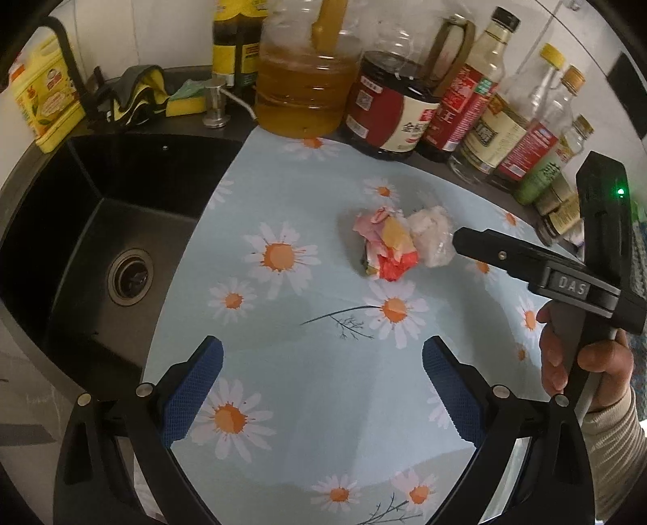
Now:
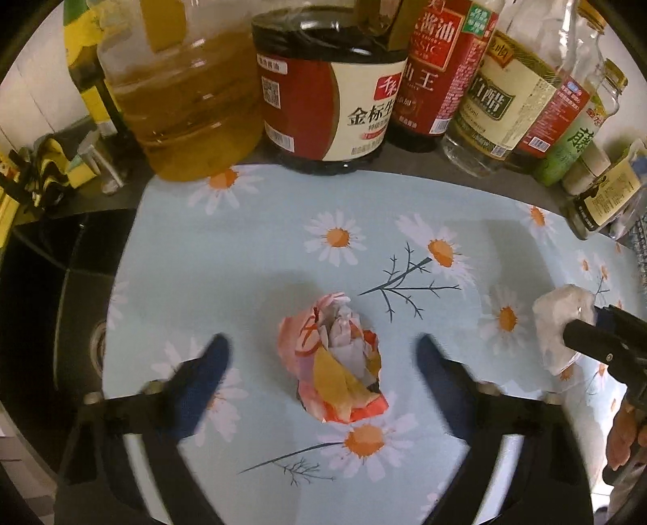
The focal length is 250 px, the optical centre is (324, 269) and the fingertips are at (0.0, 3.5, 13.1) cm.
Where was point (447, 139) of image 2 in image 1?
[453, 158]
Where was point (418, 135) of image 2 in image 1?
[436, 150]
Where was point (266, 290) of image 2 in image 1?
[339, 207]
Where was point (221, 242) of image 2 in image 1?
[311, 176]
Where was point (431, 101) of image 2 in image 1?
[448, 129]
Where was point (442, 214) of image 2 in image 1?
[445, 197]
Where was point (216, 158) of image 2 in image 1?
[308, 128]
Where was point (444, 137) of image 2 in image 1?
[451, 156]
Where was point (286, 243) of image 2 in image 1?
[352, 187]
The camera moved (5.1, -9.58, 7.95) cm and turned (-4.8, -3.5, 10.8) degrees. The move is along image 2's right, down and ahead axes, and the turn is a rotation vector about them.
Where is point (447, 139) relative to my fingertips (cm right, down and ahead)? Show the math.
Match in image 1: (453, 158)
Lens distortion: too large to triangulate
Depth ≈ 18.4 cm
Right of the camera ≈ 11.1 cm
Down from the camera ≈ -11.7 cm
Offset = (right, down, depth) - fingertips = (11.1, -11.7, 18.4) - (0.0, 3.5, 13.1) = (11.1, -15.2, 5.3) cm
Is that point where the fingertips would close? no
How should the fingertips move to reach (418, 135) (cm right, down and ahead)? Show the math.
Match in image 1: (436, 150)
Lens distortion: too large to triangulate
Depth ≈ 17.7 cm
Right of the camera ≈ 7.9 cm
Down from the camera ≈ -11.3 cm
Offset = (right, down, depth) - fingertips = (7.9, -11.3, 17.7) - (0.0, 3.5, 13.1) = (7.9, -14.8, 4.6) cm
Is that point where the fingertips would close? no
